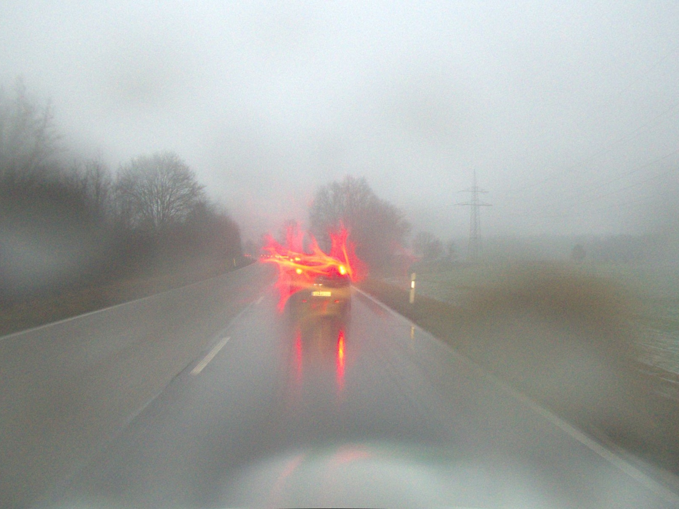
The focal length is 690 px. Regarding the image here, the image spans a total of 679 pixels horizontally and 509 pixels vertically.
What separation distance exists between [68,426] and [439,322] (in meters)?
10.5

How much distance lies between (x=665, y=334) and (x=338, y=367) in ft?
90.9

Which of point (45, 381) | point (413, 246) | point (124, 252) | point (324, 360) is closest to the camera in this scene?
point (45, 381)

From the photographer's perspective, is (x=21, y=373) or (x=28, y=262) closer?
(x=21, y=373)

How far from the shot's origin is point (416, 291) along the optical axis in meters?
20.9

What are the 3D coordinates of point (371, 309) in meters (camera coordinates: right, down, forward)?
(0.82, 1.34, 17.52)

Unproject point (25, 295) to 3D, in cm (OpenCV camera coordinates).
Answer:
(-1052, 131, 2282)

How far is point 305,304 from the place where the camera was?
17.5 m

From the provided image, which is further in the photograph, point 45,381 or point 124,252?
point 124,252

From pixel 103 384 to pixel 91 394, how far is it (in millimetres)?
389

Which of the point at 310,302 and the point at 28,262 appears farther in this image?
the point at 28,262

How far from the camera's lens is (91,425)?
6.10 meters

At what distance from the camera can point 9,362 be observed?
31.1 ft

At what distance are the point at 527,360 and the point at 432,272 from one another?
35.9 ft

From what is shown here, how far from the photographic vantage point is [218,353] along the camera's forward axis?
10.6 m

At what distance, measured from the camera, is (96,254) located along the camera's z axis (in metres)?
35.9

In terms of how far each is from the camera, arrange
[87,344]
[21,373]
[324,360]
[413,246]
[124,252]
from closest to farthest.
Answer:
[21,373]
[87,344]
[324,360]
[413,246]
[124,252]

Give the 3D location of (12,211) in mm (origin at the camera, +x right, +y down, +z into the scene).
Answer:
(-13219, -1639, 27509)

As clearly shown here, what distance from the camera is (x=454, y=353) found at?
11087mm

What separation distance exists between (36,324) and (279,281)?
231 inches

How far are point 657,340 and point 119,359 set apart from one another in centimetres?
3105

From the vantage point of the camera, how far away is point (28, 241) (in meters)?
23.3

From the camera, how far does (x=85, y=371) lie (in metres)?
8.86
